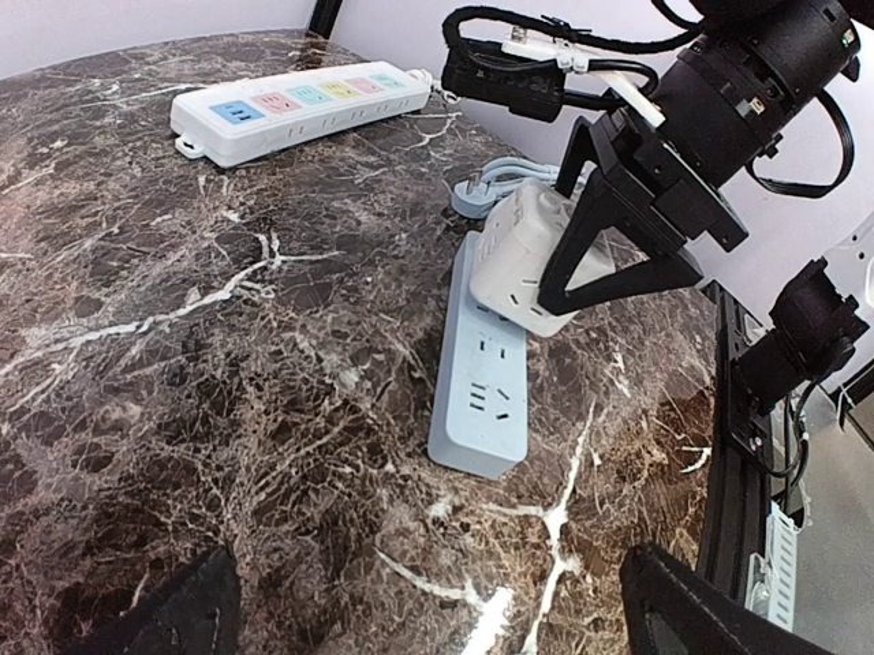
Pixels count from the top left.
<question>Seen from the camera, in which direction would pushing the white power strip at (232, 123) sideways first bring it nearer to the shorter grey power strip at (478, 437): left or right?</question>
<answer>right</answer>
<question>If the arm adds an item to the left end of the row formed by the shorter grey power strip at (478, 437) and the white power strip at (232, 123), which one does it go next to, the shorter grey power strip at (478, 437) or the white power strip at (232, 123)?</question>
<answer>the white power strip</answer>
